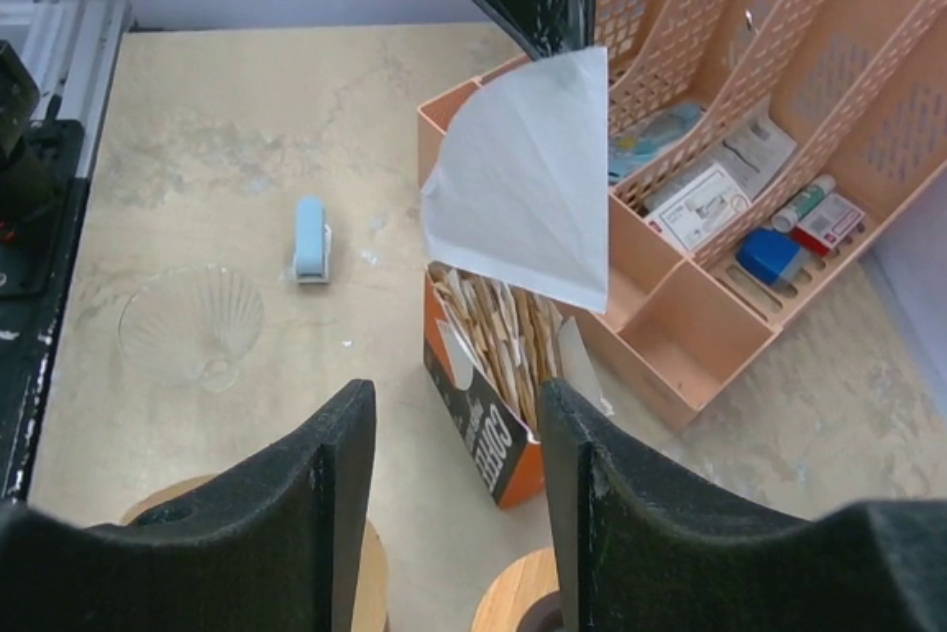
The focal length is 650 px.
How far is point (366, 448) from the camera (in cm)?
13.0
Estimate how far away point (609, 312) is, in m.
0.524
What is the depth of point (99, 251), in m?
0.553
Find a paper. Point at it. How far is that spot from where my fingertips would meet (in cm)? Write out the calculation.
Where the fingertips would meet: pixel (457, 390), depth: about 15.0 cm
Paper: pixel (514, 191), depth: about 29.1 cm
Ahead = object depth - fingertip depth = 29.1 - 15.0 = 14.1 cm
Right of the fingertips: about 2.5 cm
Down from the fingertips: about -7.5 cm
Total distance = sqrt(ahead^2 + right^2 + down^2) = sqrt(14.1^2 + 2.5^2 + (-7.5)^2) = 16.2 cm
